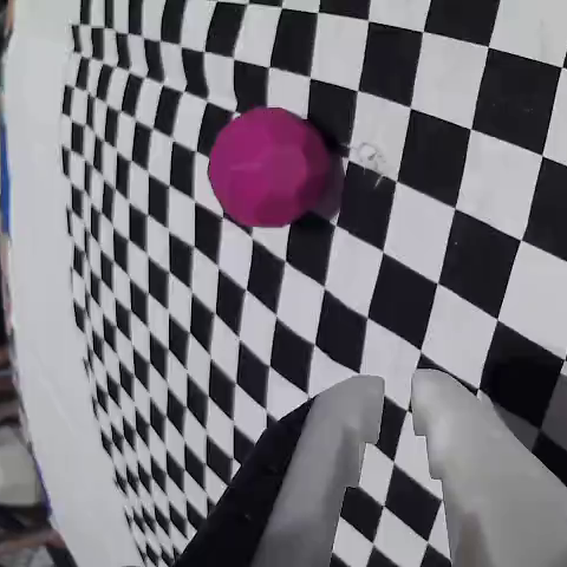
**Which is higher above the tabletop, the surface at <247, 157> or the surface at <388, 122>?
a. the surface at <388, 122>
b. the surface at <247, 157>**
b.

